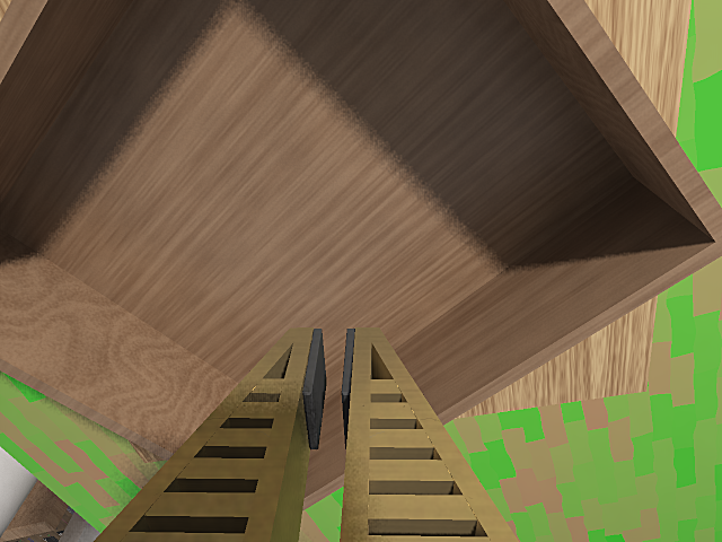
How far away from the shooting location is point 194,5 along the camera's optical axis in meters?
0.19

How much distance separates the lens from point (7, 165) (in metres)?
0.20

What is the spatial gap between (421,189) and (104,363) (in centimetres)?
17.5

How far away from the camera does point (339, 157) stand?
0.22 m

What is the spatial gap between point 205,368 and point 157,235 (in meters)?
0.09

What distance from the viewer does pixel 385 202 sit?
0.23 meters

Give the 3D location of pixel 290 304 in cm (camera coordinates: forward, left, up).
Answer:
(26.2, 3.8, -1.8)

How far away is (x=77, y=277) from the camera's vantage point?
0.837ft

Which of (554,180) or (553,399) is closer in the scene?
(554,180)

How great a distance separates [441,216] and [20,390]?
0.28 meters

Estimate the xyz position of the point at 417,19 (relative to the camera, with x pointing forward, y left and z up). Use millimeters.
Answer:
(189, -22, 98)

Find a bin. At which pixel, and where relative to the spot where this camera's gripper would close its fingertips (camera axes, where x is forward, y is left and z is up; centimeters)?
(322, 198), offset (12.7, 1.3, 5.2)

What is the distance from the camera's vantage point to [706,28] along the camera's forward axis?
0.630ft

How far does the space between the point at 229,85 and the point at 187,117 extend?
0.96 inches

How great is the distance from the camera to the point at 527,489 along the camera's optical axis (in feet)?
1.16

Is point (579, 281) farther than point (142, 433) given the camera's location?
No

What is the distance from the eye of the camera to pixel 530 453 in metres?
0.33

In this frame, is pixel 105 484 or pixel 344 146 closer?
pixel 344 146
